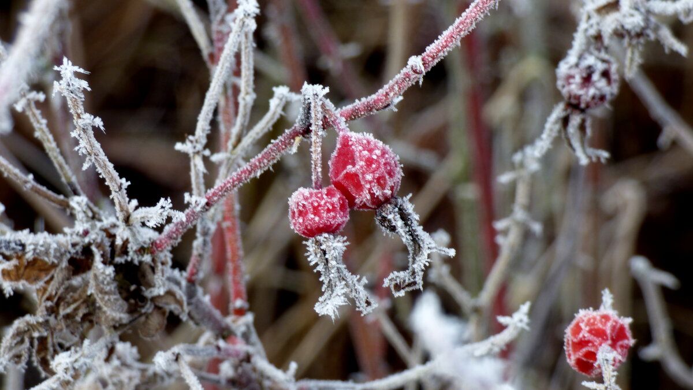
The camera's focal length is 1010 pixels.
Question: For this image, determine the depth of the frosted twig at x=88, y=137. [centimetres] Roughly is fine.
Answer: 17

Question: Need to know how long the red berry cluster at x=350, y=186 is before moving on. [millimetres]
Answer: 21

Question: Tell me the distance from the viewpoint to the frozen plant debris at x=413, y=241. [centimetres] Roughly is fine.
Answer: 17

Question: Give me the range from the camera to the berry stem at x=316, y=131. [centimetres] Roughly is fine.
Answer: 17

